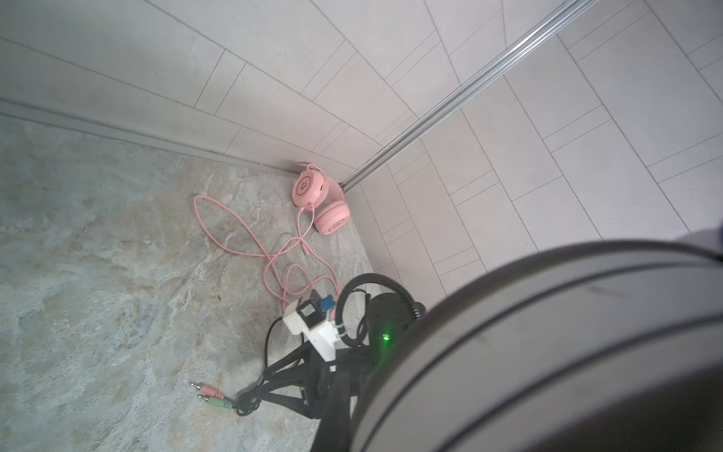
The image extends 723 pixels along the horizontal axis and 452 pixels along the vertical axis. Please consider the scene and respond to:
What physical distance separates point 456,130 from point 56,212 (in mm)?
850

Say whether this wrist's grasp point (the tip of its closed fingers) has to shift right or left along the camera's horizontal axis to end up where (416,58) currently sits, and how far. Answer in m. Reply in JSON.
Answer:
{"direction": "right", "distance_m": 0.150}

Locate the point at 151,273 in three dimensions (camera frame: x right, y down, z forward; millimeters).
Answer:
(-283, 43, 364)

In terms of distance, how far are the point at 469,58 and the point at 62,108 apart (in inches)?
31.26

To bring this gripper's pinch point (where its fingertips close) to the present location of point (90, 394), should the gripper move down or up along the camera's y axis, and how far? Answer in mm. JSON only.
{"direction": "down", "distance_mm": 105}

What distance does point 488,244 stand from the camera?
71.5 cm

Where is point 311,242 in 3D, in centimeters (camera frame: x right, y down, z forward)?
(-9.9, 0.5, 65.9)

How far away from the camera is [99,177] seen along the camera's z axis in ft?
1.196

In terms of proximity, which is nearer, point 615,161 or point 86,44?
point 86,44

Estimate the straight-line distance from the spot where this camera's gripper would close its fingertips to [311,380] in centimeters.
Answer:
24.7

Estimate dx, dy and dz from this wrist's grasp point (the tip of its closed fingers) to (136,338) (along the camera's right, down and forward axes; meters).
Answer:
(-0.270, 0.064, 0.227)

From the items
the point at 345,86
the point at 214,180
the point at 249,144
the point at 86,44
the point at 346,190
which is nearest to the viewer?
the point at 86,44

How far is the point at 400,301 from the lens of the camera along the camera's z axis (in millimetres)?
310

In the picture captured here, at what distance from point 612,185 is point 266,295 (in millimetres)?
794

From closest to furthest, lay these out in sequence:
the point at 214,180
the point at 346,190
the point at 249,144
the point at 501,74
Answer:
1. the point at 214,180
2. the point at 249,144
3. the point at 501,74
4. the point at 346,190

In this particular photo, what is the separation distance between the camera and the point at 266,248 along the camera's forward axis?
21.20 inches

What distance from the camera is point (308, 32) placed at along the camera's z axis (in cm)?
41.9

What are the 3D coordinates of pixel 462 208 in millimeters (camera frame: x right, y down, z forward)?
(338, -87, 749)

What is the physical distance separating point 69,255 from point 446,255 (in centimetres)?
79.6

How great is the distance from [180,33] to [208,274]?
331mm

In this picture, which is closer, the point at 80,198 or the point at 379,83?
the point at 80,198

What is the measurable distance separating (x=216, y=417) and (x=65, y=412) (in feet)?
0.514

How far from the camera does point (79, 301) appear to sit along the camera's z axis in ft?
0.974

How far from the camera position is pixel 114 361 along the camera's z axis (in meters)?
0.298

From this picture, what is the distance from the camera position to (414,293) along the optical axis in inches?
33.14

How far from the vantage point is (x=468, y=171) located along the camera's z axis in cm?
73.4

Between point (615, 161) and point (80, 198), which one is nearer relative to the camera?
point (80, 198)
